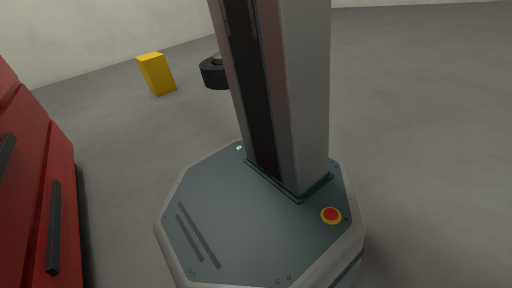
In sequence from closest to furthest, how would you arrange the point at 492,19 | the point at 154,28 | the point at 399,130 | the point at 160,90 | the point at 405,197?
the point at 405,197
the point at 399,130
the point at 160,90
the point at 492,19
the point at 154,28

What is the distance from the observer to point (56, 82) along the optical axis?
3.403 m

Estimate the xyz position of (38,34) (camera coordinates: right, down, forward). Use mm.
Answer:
(-2991, -1506, 3119)

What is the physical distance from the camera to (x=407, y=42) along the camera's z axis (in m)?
2.183

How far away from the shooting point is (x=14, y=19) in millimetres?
2941

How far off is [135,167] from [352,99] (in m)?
1.398

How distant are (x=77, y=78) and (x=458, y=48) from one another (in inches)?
180.35

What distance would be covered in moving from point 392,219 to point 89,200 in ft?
4.411

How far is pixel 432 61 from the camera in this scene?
174.5 cm

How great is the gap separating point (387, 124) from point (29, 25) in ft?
14.486

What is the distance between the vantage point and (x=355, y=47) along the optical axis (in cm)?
232.9

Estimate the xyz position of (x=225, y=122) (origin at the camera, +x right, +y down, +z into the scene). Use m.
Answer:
(-0.206, -0.145, 1.530)

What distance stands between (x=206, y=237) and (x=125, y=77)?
10.054ft

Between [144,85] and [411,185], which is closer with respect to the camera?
[411,185]

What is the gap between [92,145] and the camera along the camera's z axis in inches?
62.65

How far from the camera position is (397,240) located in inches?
28.42

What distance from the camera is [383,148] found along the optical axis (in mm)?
1069

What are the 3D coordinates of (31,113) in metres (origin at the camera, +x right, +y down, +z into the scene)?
(-0.993, -0.135, 1.003)

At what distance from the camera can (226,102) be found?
178.6 cm

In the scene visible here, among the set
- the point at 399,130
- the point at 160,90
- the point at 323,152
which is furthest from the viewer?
the point at 160,90

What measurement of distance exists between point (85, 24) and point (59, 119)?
6.889 ft

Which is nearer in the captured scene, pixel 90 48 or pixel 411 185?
pixel 411 185

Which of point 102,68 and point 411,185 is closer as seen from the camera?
point 411,185
